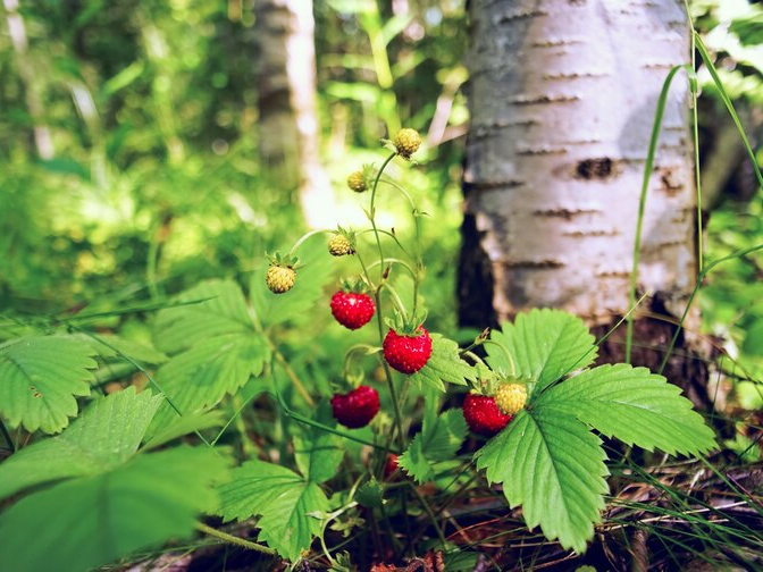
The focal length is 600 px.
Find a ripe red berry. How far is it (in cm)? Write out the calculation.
Position in the image: (484, 414)
Edge pixels: (464, 400), (500, 429)
Apparent size = √((500 - 464)² + (429 - 400)²) = 46 px
Physical size ≈ 1.2 cm
Distance = focal length × physical size / apparent size = 600 × 1.2 / 46 = 15.7 cm
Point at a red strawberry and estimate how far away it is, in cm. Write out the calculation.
Position in the image: (355, 406)
Edge pixels: (334, 415), (378, 398)
Apparent size = √((378 - 334)² + (415 - 398)²) = 47 px
Physical size ≈ 1.4 cm
Distance = focal length × physical size / apparent size = 600 × 1.4 / 47 = 17.9 cm
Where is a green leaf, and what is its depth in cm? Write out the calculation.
Position in the image: (632, 409)
Edge pixels: (555, 386), (714, 436)
Apparent size = √((714 - 555)² + (436 - 386)²) = 167 px
Physical size ≈ 4.5 cm
Distance = focal length × physical size / apparent size = 600 × 4.5 / 167 = 16.2 cm
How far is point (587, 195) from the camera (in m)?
0.221
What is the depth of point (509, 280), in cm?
23.7
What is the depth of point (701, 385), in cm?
22.1
